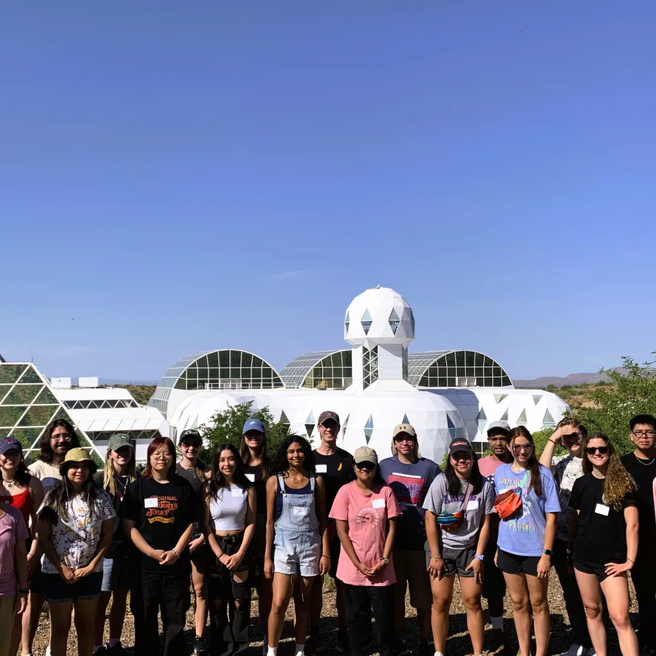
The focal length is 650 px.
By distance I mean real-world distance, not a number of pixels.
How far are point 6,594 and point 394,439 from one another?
13.2ft

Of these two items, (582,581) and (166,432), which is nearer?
(582,581)

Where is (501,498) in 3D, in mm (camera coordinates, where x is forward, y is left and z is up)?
(6308, -1684, -1659)

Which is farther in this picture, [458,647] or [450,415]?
[450,415]

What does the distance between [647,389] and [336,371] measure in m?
30.2

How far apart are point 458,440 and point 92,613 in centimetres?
381

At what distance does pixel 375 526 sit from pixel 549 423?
32.9 m

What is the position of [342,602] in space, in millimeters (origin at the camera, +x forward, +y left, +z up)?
(6961, -154, -2990)

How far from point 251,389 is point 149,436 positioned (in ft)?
29.4

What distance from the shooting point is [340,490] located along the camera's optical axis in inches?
252

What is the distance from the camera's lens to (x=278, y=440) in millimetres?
29669

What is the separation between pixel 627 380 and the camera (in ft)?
60.8

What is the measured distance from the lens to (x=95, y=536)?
573 cm

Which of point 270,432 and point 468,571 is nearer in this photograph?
point 468,571

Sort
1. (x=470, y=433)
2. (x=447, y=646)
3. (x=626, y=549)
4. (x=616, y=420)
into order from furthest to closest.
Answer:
(x=470, y=433) > (x=616, y=420) > (x=447, y=646) > (x=626, y=549)

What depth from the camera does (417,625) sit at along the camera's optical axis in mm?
7919

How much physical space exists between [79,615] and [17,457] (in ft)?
5.34

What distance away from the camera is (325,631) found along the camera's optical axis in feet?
25.4

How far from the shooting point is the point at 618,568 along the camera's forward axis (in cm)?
589

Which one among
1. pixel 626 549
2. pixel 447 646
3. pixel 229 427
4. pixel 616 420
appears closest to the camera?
pixel 626 549

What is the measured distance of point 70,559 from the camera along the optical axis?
5.63 meters

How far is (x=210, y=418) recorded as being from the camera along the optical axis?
32762mm

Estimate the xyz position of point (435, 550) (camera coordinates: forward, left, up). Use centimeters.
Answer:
(624, -103, -216)
